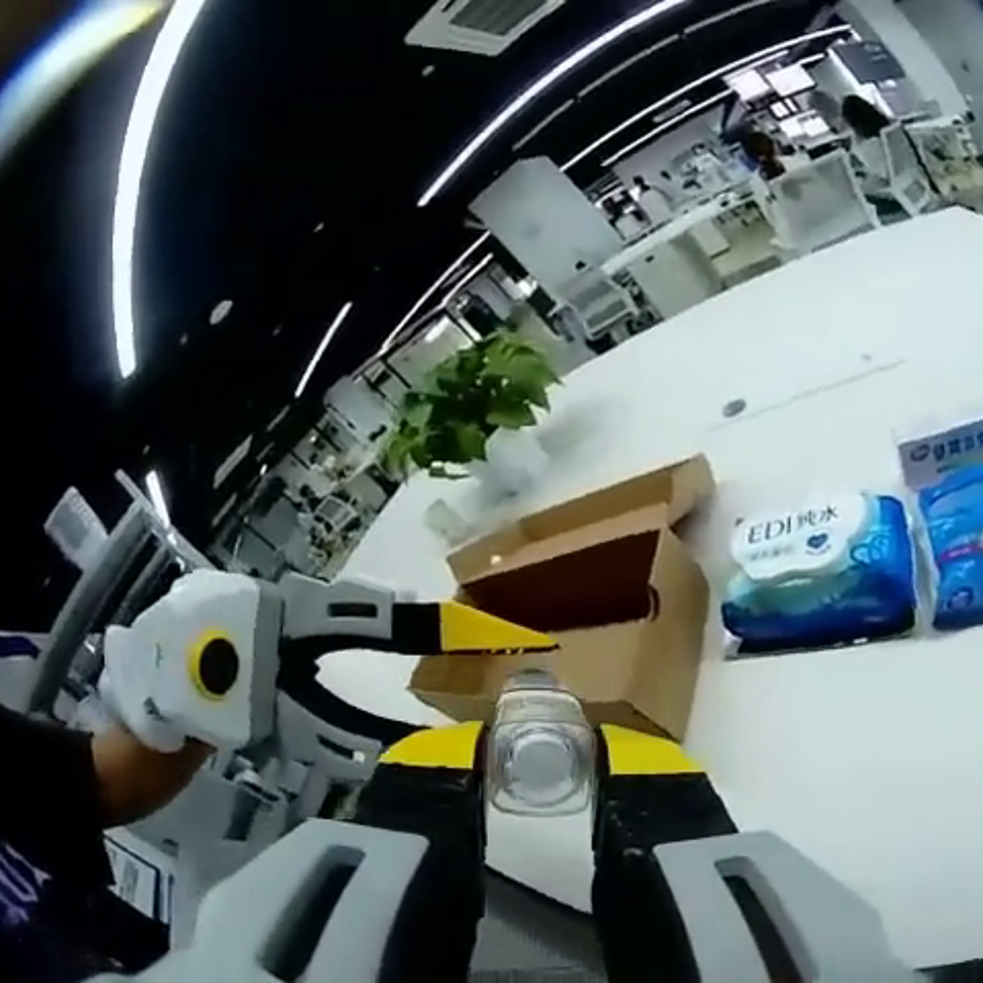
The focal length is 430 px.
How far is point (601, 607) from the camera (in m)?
0.45
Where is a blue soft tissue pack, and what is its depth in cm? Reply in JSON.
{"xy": [828, 568], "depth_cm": 23.2}
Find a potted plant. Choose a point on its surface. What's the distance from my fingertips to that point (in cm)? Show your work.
Where the fingertips would meet: at (579, 702), depth ≈ 12.8 cm
Potted plant: at (486, 394), depth ≈ 75.6 cm
Forward = object depth - fingertip depth = 75.6 - 12.8 = 62.8 cm
Right of the fingertips ≈ -11.4 cm
Down from the fingertips ≈ -29.4 cm
Distance = √(forward² + right² + down²) = √(62.8² + (-11.4)² + (-29.4)²) = 70.3 cm
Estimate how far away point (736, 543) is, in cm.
31.1
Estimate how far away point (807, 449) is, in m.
0.40
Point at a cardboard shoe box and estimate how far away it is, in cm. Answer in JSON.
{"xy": [590, 572], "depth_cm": 41.7}
